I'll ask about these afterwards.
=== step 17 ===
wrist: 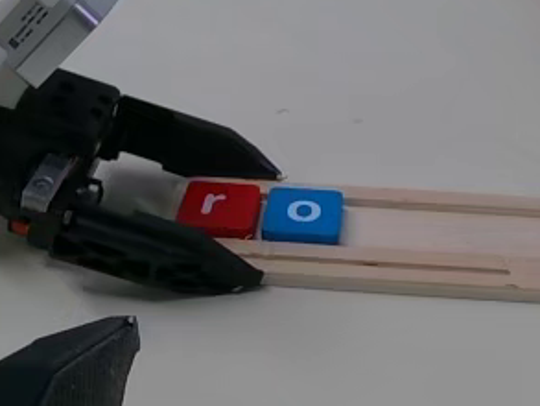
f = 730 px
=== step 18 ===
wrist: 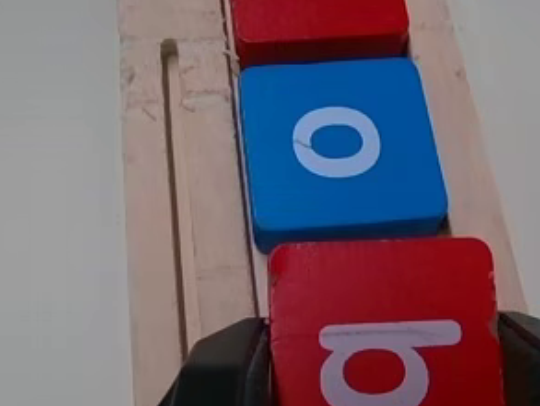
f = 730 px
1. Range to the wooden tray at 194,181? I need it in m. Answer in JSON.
{"value_m": 0.120}
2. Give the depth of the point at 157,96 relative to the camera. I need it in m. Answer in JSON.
{"value_m": 0.128}
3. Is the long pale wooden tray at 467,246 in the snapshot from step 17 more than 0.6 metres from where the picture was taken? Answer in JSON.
{"value": false}
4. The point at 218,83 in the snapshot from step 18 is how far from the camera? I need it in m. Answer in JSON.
{"value_m": 0.129}
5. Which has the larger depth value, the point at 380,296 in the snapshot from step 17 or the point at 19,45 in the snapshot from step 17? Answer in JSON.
{"value": "point at 380,296 in the snapshot from step 17"}
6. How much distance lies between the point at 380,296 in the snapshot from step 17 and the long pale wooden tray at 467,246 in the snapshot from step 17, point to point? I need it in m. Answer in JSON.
{"value_m": 0.054}
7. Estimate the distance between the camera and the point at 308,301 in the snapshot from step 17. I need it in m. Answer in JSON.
{"value_m": 0.294}
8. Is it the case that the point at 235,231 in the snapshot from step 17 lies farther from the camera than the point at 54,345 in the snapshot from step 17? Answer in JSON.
{"value": true}
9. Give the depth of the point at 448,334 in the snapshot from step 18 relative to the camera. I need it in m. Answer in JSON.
{"value_m": 0.092}
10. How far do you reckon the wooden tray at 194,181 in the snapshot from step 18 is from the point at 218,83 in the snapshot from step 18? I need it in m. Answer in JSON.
{"value_m": 0.019}
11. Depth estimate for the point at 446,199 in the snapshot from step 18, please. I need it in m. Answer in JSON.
{"value_m": 0.114}
